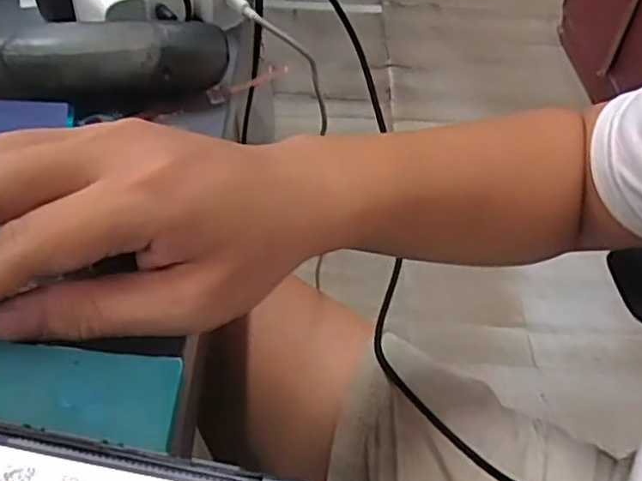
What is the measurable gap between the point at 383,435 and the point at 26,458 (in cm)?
31.0

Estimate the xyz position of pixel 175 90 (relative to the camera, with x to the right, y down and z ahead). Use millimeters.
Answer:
(-79, -82, 353)

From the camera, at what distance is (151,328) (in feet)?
0.78

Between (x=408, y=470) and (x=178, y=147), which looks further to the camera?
(x=408, y=470)

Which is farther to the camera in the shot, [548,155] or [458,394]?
[458,394]

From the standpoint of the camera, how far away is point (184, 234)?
0.742 feet

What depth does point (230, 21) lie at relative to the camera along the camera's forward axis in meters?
0.42

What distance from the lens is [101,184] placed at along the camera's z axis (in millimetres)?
221

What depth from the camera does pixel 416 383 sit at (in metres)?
0.49

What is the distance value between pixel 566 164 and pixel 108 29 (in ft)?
0.90

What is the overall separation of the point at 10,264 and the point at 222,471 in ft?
0.32

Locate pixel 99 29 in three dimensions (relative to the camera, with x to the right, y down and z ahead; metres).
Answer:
(-0.118, -0.112, 0.342)

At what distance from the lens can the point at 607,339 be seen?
1.15 m

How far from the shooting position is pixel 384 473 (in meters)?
0.46

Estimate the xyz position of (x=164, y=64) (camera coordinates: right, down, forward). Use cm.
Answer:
(-8.2, -9.2, 34.0)

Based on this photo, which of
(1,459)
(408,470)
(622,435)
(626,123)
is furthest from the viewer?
(622,435)

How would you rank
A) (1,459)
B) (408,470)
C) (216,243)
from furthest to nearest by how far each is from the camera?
(408,470) → (216,243) → (1,459)

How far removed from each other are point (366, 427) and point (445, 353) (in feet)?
2.34

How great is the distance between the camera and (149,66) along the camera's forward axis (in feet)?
1.12

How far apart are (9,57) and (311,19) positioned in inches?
72.31

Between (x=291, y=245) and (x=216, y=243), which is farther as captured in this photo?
(x=291, y=245)

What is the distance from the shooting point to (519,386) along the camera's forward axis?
113.5cm

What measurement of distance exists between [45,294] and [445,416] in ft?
1.04
